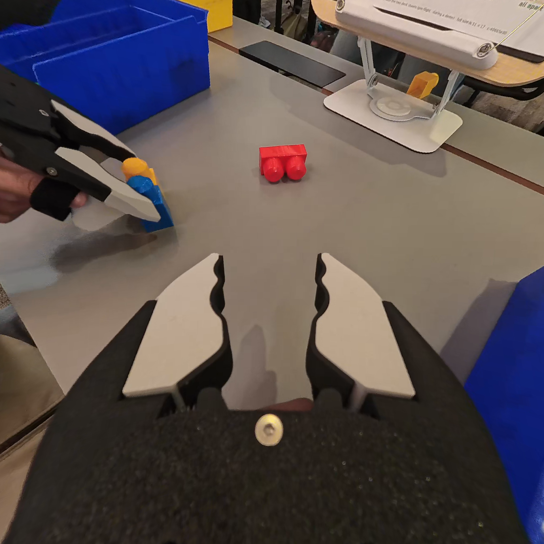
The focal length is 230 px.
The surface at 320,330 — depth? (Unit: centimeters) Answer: 7.8 centimeters
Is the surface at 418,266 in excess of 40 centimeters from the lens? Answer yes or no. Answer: no
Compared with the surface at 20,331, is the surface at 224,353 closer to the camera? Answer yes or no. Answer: yes
